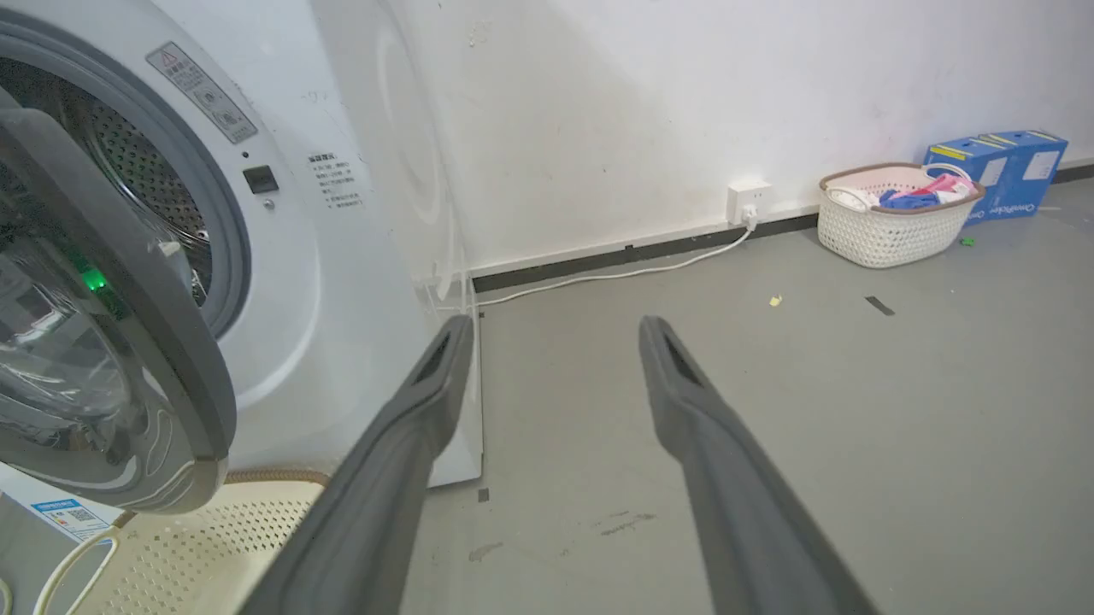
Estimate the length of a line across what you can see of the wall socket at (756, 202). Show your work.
Physical size ≈ 11.5 cm
Opposite edges: (726, 202), (773, 202)
Size in the image = 773 − 726 = 47 px
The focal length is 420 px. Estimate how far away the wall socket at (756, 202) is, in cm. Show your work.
Depth = focal length × physical size / size in the image = 420 × 11.5 / 47 = 102.8 cm
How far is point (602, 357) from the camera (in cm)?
80.9
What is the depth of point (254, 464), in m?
0.514
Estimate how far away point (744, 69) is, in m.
0.846
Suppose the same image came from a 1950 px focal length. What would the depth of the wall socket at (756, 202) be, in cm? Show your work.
Depth = focal length × physical size / size in the image = 1950 × 11.5 / 47 = 477.1 cm
